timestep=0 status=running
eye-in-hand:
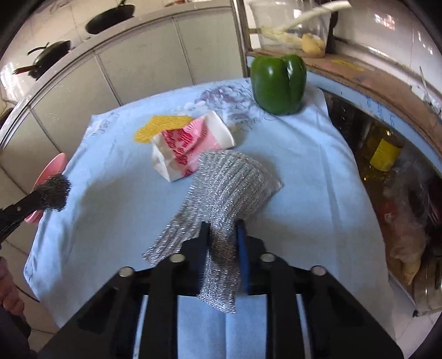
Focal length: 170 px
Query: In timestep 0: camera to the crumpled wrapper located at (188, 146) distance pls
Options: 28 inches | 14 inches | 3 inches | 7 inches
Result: 7 inches
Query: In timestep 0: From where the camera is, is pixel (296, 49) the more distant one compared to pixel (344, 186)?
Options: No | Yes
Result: Yes
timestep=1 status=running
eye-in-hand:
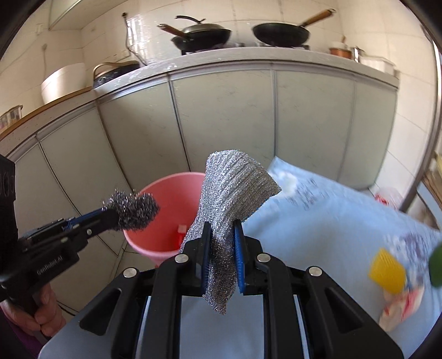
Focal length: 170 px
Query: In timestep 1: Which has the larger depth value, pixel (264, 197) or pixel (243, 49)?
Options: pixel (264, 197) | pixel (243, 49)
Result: pixel (243, 49)
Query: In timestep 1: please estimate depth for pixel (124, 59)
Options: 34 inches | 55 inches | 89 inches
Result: 34 inches
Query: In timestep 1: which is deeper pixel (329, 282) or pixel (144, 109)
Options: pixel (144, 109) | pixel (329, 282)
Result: pixel (144, 109)
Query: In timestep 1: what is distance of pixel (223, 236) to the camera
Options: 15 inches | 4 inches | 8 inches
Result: 4 inches
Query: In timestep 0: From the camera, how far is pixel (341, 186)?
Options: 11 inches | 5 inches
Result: 5 inches
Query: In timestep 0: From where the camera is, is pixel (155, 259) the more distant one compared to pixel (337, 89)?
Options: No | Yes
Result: No
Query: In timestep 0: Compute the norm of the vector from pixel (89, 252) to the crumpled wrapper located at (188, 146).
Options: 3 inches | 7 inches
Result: 7 inches
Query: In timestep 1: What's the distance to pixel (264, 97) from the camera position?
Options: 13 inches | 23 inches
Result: 23 inches
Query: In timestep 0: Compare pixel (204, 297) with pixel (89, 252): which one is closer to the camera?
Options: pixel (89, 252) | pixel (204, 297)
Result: pixel (204, 297)
